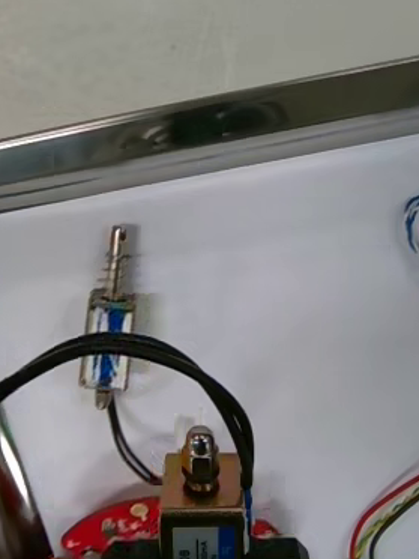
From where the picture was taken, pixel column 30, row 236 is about 7.5 in away.
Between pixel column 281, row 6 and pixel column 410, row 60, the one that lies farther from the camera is pixel column 281, row 6.
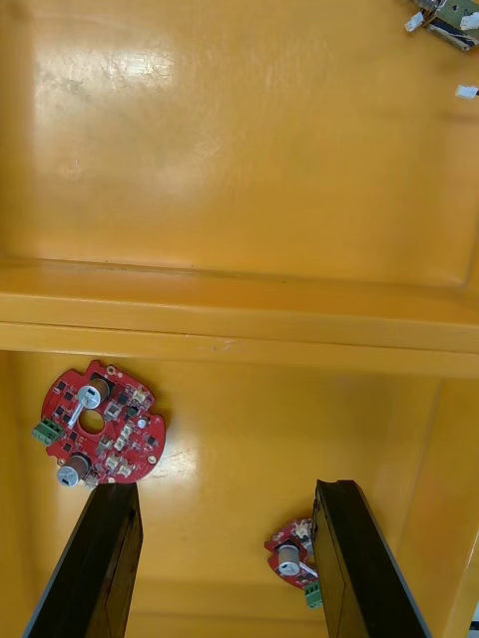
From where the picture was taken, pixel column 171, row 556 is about 12.5 in away.
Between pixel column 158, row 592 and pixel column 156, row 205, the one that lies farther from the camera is pixel column 158, row 592.
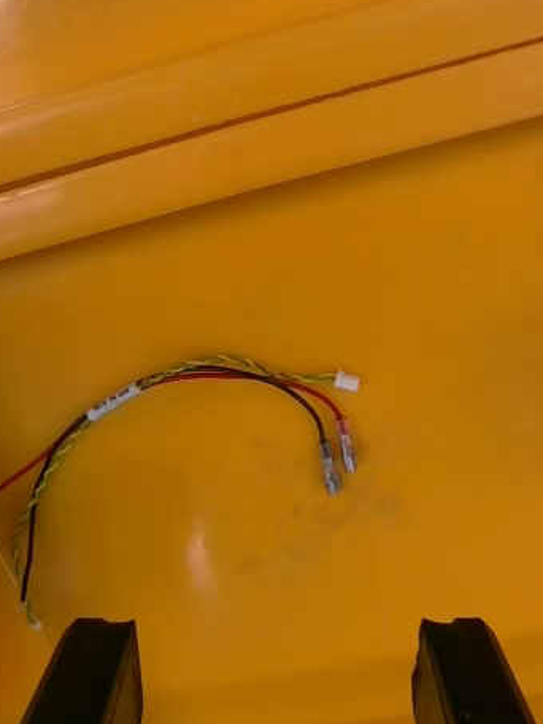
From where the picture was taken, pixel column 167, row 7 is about 7.3 in away.
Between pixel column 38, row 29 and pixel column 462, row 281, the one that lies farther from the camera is pixel column 462, row 281.
